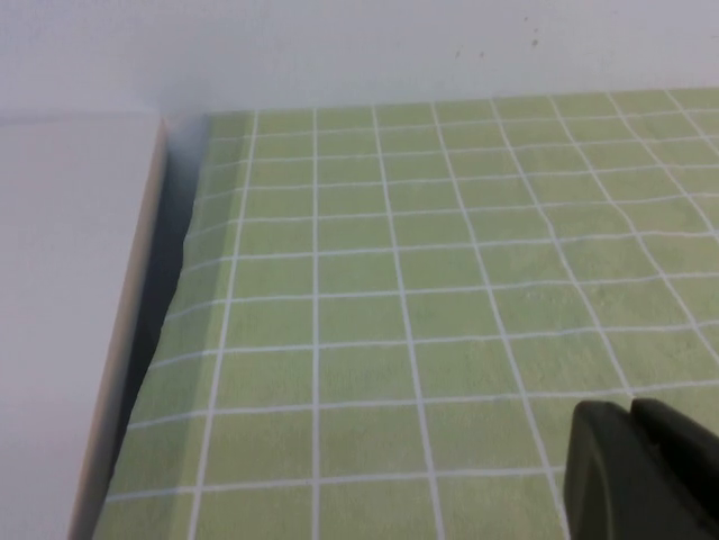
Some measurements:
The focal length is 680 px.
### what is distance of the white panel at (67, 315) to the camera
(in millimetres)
392mm.

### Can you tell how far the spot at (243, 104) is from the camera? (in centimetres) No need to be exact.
59cm.

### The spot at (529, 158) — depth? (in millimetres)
522mm.

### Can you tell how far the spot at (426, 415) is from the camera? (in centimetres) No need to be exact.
33cm.

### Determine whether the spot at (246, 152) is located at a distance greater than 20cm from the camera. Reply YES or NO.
YES.

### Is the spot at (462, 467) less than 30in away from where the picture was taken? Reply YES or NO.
YES.

